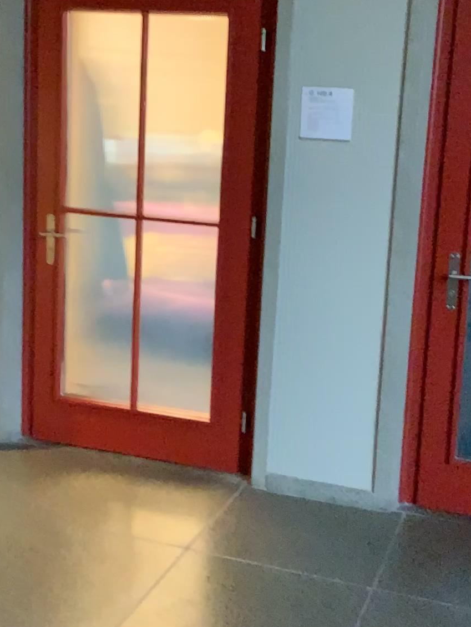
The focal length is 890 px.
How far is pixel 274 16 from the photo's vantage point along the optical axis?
347 centimetres

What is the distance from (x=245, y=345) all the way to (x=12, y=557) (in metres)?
1.26

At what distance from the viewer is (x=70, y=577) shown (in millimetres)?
3019

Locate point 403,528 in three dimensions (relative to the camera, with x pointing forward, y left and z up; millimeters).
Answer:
(3463, -649, -827)

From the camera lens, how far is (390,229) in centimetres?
346

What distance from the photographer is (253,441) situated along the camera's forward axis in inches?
151

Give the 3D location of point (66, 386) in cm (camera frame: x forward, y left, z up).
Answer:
(422, 78, -34)

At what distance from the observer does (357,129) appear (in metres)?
3.42

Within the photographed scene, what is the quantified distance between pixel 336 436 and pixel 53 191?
5.42 feet

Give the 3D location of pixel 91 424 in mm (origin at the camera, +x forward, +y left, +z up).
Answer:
(4148, 655, -503)

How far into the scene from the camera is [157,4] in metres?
3.65

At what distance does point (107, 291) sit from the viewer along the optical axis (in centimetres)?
468

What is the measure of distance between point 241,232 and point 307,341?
21.1 inches

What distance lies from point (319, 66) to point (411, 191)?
0.61 m

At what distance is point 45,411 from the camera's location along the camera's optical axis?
4.20 metres

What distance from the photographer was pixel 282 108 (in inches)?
139
